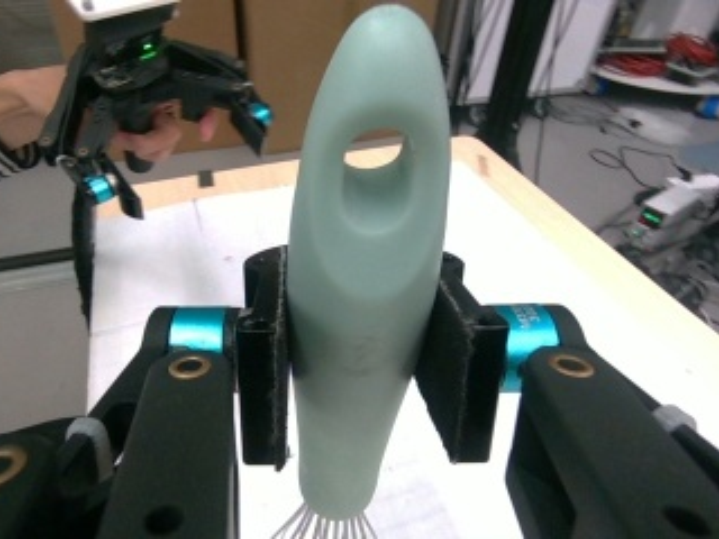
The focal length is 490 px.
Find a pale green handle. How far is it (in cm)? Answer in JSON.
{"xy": [367, 232], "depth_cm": 7.4}
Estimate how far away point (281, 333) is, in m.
0.083
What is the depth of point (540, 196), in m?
0.658
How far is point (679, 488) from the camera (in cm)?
4.8
